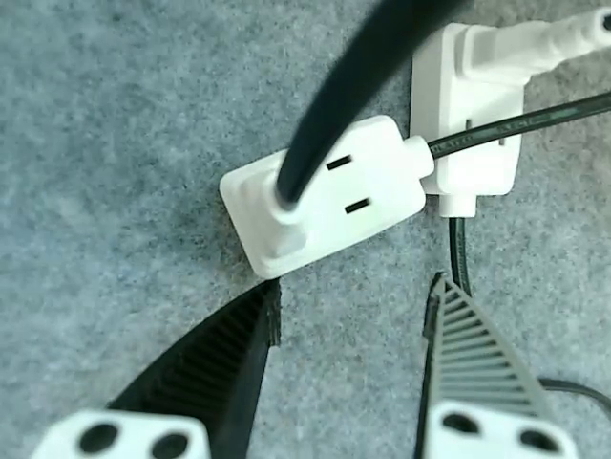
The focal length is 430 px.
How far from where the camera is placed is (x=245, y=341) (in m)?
0.10

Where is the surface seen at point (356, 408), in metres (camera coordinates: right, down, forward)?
(0.017, 0.059, 0.143)

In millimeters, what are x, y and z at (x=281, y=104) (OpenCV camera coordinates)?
(-7, -37, 130)

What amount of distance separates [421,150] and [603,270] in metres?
0.11

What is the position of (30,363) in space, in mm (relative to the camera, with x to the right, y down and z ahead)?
(-73, 35, 114)

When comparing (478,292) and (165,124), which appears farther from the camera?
(478,292)

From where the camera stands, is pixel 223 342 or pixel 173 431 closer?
pixel 173 431

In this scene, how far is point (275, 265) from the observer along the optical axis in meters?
0.11

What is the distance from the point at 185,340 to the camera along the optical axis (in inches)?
3.77

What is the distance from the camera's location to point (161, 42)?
0.12m

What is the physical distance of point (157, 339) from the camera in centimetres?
12.3

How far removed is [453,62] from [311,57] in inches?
1.65

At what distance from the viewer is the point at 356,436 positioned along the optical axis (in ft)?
0.47

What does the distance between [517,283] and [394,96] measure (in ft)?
0.27

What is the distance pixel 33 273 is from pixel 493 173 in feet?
0.44

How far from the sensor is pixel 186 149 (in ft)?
0.40

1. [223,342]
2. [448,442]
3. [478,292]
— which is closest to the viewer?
[448,442]

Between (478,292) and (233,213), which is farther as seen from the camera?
(478,292)

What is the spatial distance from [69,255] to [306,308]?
0.07 m

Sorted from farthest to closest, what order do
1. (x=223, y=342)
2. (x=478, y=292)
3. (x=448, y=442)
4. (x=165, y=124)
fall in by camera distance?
(x=478, y=292), (x=165, y=124), (x=223, y=342), (x=448, y=442)

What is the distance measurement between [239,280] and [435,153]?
69 millimetres

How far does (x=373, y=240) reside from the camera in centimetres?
14.2

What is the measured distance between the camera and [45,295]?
114 mm
